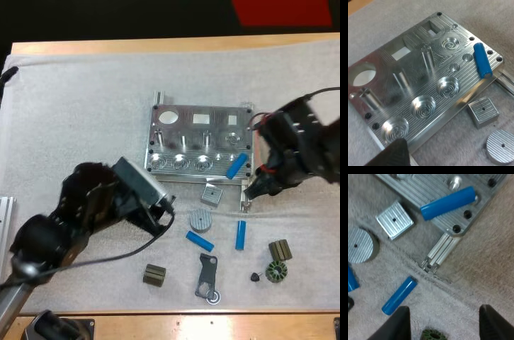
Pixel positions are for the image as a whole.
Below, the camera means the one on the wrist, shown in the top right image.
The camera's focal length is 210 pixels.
Set the gripper width for the small square aluminium block @ 483,111: how wide is it?
A. 326 mm B. 166 mm C. 85 mm D. 43 mm
D

From this vantage point, how far off is the round ribbed aluminium disc @ 503,146?
A. 322 mm B. 214 mm
A

Could you estimate how far the small square aluminium block @ 483,111 is from the camera?
A. 351 mm B. 249 mm C. 701 mm D. 496 mm
A

